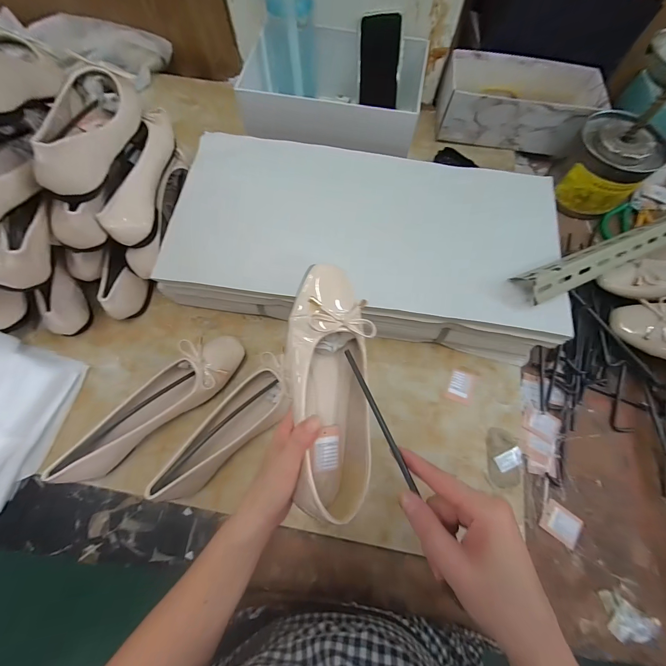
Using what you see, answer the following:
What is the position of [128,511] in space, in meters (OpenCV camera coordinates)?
(-0.264, 0.231, 0.396)

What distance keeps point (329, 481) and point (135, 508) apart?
0.885 feet

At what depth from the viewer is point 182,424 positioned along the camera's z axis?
0.417 meters

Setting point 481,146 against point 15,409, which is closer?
point 15,409

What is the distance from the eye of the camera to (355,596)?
0.363 meters

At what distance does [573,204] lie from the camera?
1.808 ft

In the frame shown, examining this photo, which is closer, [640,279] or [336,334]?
[336,334]

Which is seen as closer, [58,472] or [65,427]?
[58,472]

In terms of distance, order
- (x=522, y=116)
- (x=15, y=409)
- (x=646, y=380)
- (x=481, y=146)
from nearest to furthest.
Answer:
1. (x=15, y=409)
2. (x=646, y=380)
3. (x=522, y=116)
4. (x=481, y=146)

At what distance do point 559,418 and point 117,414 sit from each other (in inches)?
23.50

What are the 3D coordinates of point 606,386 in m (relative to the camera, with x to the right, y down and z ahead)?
(0.416, 0.081, 0.466)

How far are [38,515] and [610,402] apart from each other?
81.4cm

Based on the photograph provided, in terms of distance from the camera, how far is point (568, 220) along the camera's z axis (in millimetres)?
570

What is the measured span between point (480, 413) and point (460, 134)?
51.5cm

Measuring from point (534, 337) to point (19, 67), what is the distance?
0.646m

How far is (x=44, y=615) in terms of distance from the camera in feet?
3.908

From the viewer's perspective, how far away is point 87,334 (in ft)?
1.540

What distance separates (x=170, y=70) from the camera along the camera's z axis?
0.674m

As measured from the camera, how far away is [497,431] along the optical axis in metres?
0.429

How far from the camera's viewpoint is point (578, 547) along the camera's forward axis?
0.389 metres

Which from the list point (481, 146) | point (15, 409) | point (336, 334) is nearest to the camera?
point (336, 334)

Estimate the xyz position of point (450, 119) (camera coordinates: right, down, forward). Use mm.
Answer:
(218, -396, 568)

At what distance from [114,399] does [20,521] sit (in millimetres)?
180
